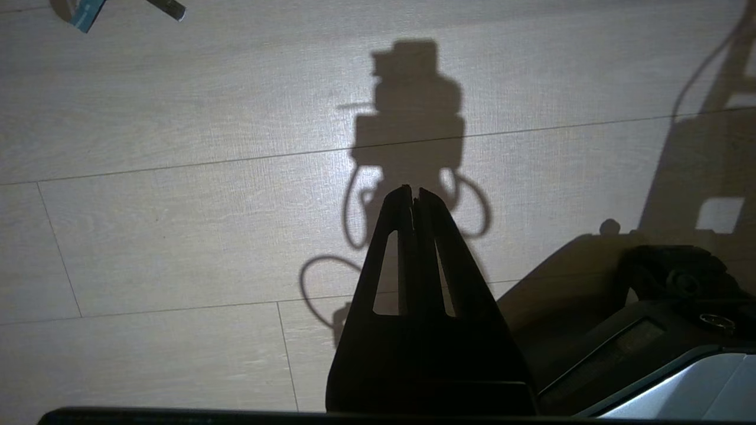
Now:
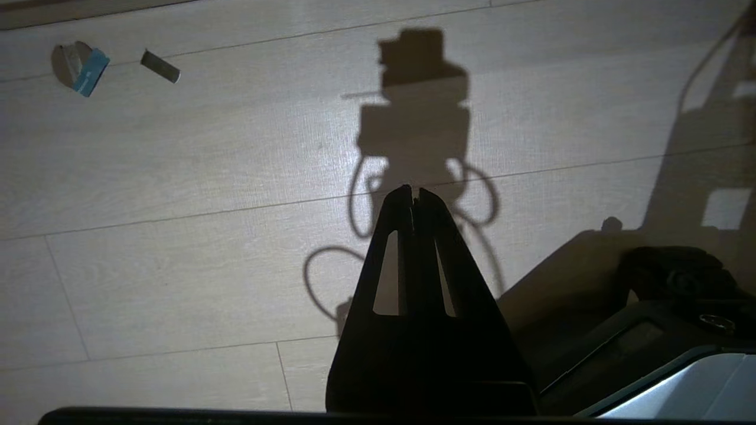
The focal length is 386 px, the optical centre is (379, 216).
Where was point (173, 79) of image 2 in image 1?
[178, 16]
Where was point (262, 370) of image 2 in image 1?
[261, 332]
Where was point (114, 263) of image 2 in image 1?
[110, 214]
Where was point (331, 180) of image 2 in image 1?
[340, 131]
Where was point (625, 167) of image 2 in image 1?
[644, 126]
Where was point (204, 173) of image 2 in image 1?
[207, 119]
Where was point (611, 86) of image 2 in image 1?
[634, 39]
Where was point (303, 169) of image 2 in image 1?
[311, 117]
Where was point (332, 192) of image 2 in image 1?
[341, 143]
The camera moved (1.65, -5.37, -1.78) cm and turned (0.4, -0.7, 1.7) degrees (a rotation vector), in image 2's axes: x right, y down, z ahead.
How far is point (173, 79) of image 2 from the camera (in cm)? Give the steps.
In image 1: (178, 16)
Lens distortion: small
Without the rotation = (178, 16) rotated by (-0.4, 0.7, -1.7) degrees = (179, 27)
Parallax in y = 27 - 79 = -52 px
Pixels from centre = 27 - 216 = -189 px
Depth = (focal length * move down - pixels from centre * move ahead) / parallax = (386 * (-5.37) - (-189) * (-1.78)) / (-52) = (-2072.82 - 336.42) / (-52) = -2409.24 / (-52) = 46.3 cm
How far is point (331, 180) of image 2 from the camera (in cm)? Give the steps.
In image 1: (340, 131)
Lens distortion: small
Without the rotation = (340, 131) rotated by (-0.4, 0.7, -1.7) degrees = (342, 135)
Parallax in y = 135 - 180 = -45 px
Pixels from centre = 135 - 216 = -81 px
Depth = (focal length * move down - pixels from centre * move ahead) / parallax = (386 * (-5.37) - (-81) * (-1.78)) / (-45) = (-2072.82 - 144.18) / (-45) = -2217 / (-45) = 49.3 cm
